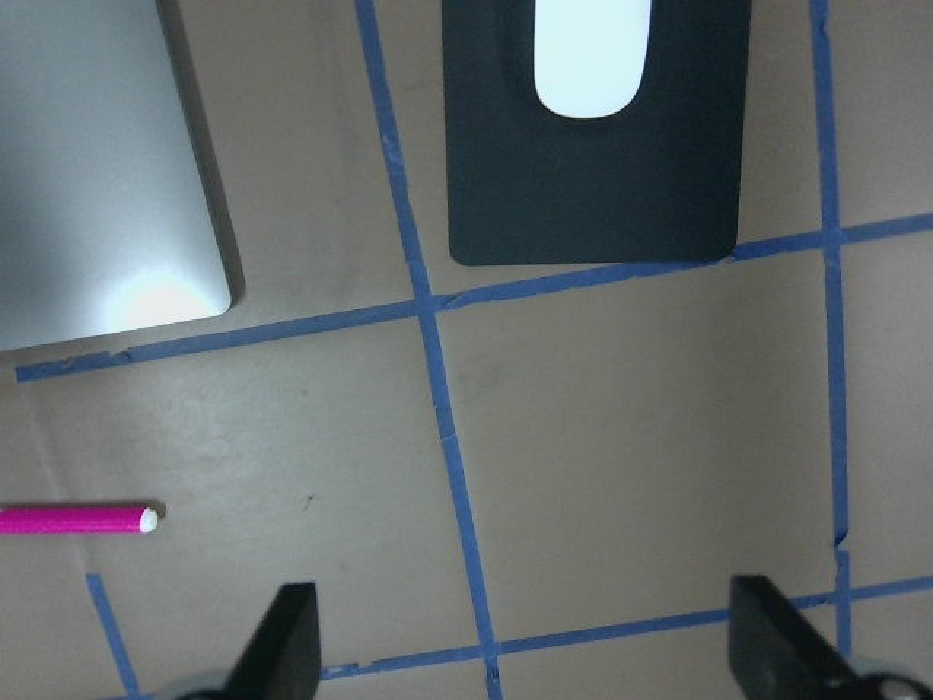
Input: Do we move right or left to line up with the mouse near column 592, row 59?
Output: right
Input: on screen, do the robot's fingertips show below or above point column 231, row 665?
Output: above
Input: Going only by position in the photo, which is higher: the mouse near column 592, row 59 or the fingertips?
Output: the mouse near column 592, row 59
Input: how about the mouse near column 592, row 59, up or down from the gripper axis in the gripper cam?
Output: up
